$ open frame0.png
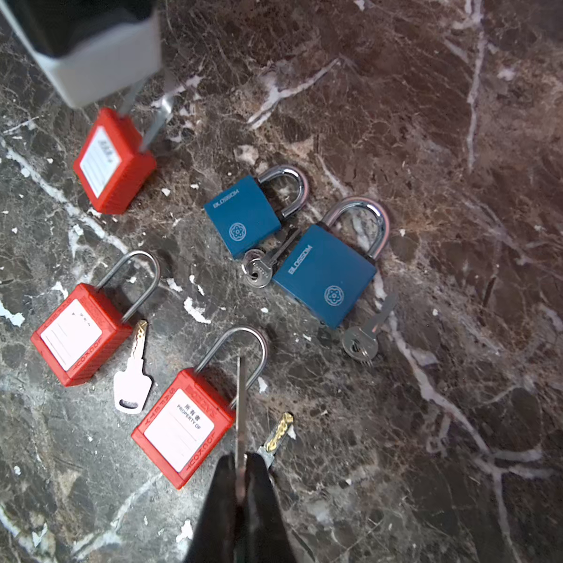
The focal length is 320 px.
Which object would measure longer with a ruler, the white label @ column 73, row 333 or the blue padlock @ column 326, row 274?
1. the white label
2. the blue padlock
2. the blue padlock
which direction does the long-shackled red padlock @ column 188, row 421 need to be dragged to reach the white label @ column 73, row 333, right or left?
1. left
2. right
1. left
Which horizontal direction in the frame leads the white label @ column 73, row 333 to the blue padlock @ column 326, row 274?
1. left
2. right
2. right
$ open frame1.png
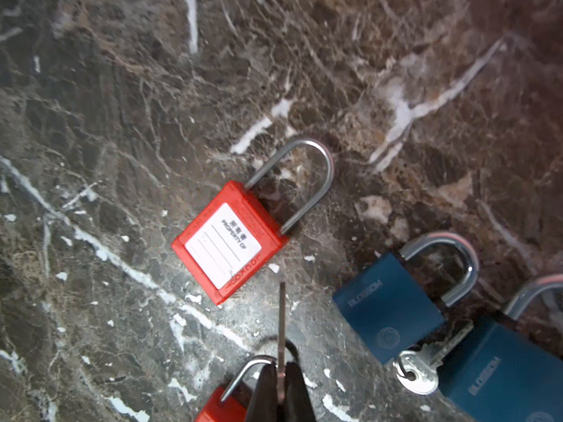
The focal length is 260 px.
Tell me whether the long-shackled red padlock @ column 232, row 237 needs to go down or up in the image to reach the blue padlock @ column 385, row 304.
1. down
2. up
1. down
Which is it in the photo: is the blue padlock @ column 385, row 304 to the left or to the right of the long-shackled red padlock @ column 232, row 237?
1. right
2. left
1. right
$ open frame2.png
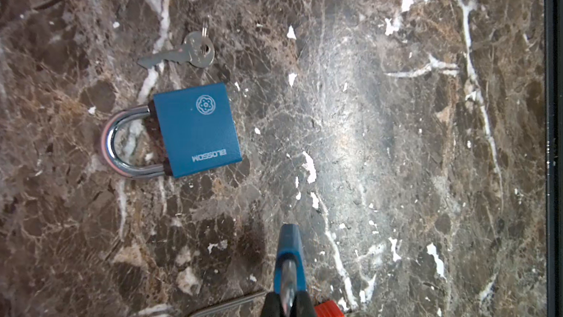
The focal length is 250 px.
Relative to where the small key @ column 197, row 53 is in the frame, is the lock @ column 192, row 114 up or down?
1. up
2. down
2. down
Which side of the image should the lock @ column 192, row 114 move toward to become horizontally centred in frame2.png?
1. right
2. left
1. right
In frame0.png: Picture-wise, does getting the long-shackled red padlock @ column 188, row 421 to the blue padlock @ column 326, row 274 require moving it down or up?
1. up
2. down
1. up
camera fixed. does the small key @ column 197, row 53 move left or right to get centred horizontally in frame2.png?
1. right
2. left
1. right
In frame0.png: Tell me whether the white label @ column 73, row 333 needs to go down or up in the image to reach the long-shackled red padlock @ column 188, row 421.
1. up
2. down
2. down
